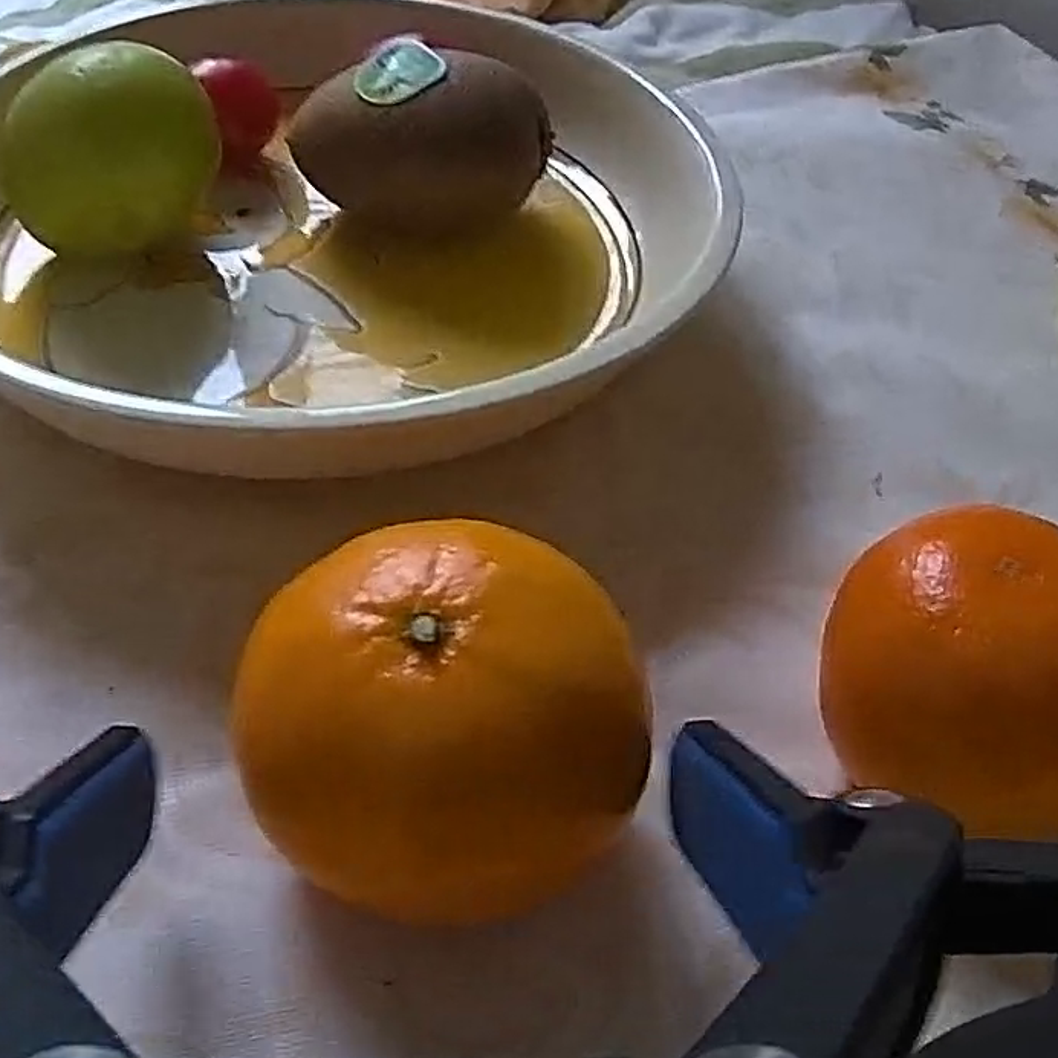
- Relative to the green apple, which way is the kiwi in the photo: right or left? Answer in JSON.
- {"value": "right"}
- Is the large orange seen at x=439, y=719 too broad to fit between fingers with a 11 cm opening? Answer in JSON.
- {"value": false}
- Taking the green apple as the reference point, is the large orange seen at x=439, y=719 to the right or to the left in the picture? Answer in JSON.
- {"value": "right"}
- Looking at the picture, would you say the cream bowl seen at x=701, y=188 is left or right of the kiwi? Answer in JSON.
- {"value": "right"}
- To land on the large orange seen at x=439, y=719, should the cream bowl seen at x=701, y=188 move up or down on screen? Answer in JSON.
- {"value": "down"}
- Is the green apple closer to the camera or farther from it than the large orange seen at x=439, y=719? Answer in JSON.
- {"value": "farther"}
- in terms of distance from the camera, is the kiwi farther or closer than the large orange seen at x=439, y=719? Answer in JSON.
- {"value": "farther"}
